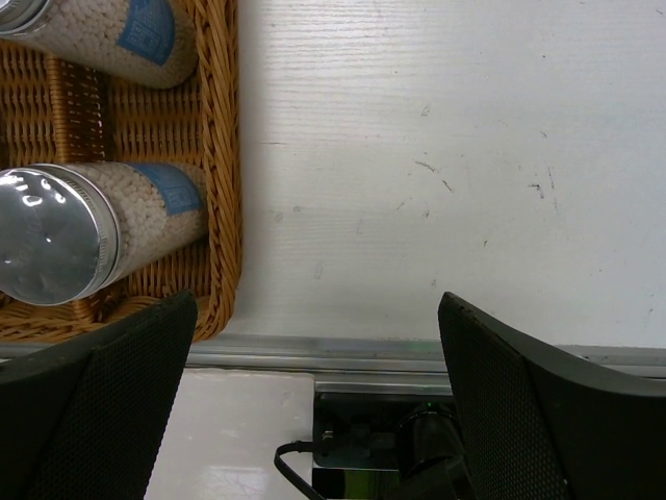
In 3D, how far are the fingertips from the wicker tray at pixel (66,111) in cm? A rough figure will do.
21 cm
